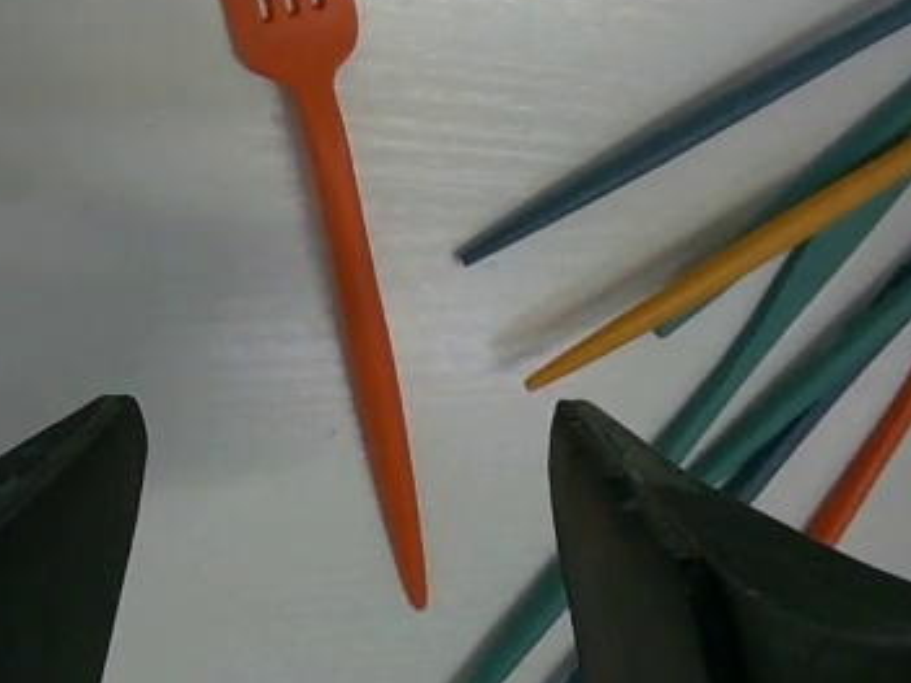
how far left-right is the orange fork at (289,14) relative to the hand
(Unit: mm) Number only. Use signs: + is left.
+10
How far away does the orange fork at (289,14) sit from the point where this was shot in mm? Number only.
180
